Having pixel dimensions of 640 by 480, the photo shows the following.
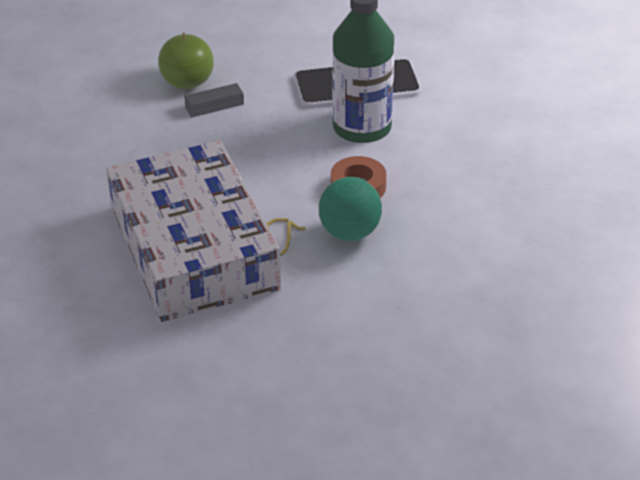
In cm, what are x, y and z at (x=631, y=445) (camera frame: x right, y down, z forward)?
(28.4, 18.7, 138.4)

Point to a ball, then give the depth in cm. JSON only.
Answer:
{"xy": [350, 209], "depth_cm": 154.9}

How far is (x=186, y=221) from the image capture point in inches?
60.33

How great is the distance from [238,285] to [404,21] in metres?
0.536

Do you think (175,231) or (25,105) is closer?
(175,231)

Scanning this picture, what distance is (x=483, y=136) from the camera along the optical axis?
1726 mm

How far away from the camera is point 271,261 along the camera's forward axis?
150.8 centimetres

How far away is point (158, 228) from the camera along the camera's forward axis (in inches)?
60.03

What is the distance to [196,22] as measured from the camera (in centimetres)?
190.3

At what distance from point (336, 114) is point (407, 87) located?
0.116m

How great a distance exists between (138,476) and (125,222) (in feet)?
1.011

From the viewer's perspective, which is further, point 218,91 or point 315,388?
point 218,91

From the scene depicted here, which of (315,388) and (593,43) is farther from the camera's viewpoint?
(593,43)

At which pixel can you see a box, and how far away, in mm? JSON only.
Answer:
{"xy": [193, 230], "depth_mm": 1522}

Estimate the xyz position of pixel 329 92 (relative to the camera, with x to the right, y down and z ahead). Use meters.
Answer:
(0.011, -0.173, 1.777)

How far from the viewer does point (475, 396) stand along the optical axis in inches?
56.31

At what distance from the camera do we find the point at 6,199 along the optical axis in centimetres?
164.9

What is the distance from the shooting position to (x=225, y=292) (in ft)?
4.962

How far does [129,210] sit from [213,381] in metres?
0.213
